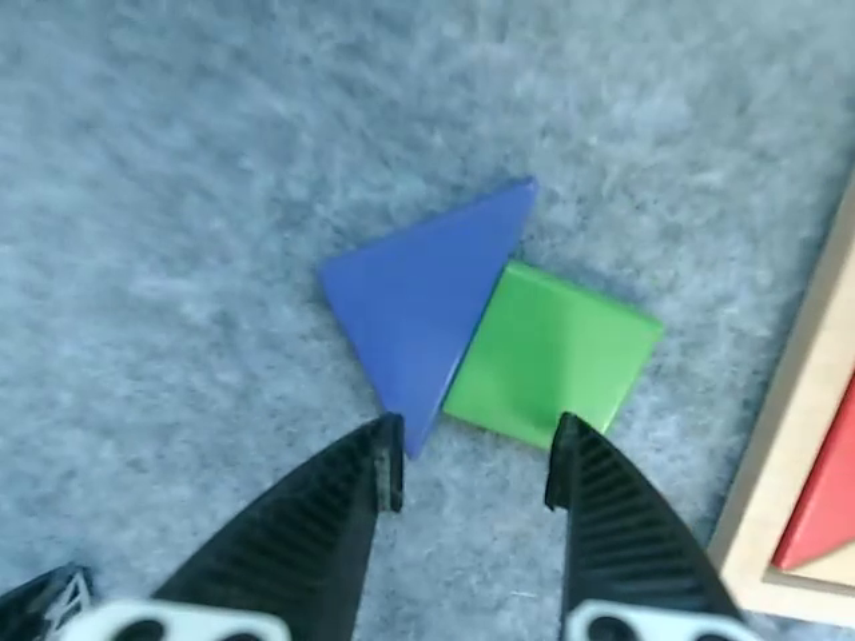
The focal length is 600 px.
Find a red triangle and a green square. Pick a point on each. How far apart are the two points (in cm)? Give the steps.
Red triangle: pixel (820, 526), depth ≈ 13.4 cm
Green square: pixel (556, 347), depth ≈ 12.2 cm
Offset in the image plane ≈ 7.3 cm
Depth offset = 13.4 - 12.2 = 1.2 cm
Straight-line distance = sqrt(offset in the image plane^2 + depth offset^2) = sqrt(7.3^2 + 1.2^2) = 7.4 cm
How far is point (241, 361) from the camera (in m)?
0.14
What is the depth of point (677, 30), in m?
0.11
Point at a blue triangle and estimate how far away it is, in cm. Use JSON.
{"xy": [408, 294], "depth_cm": 12.1}
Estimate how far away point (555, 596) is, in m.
0.15
